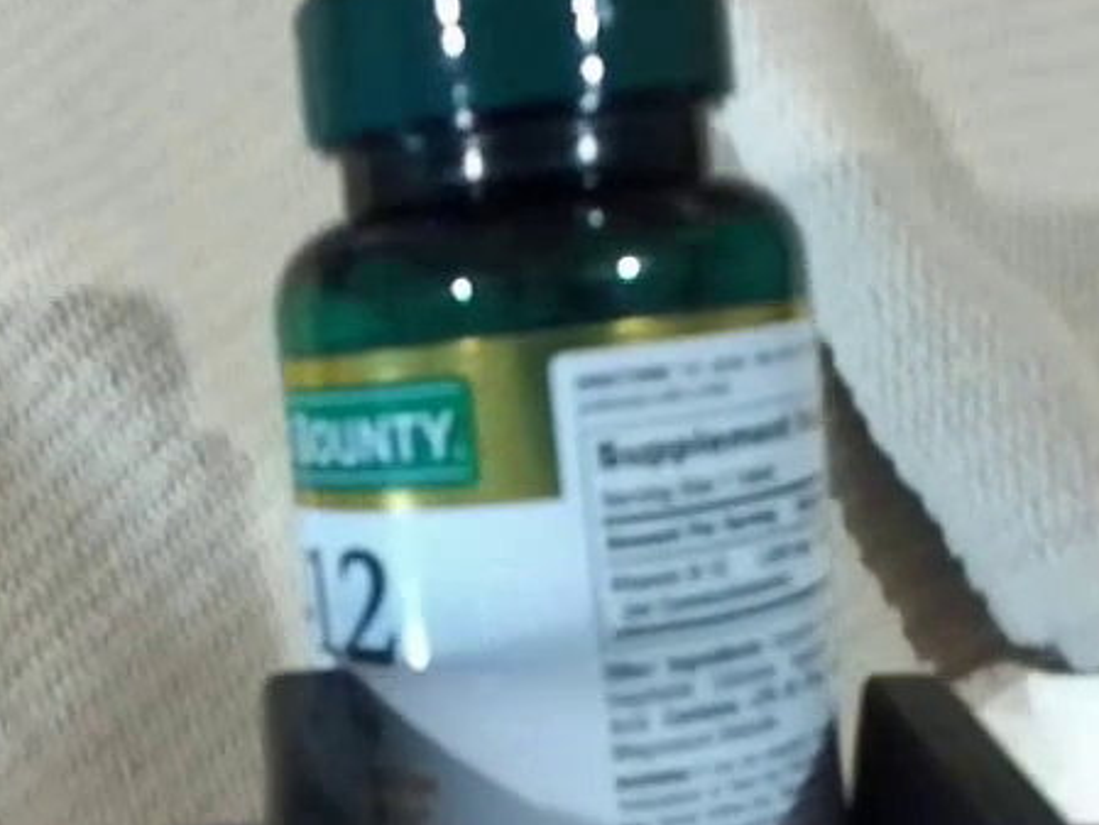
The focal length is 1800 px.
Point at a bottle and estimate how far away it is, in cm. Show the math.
Pixel: (539, 326)
Edges: (303, 575), (827, 518)
Apparent size = sqrt((827 - 303)^2 + (575 - 518)^2) = 527 px
Physical size: about 4.6 cm
Distance from the camera = focal length * physical size / apparent size = 1800 * 4.6 / 527 = 15.7 cm
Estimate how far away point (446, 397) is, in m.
0.146
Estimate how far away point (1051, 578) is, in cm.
25.0
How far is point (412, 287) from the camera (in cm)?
14.6
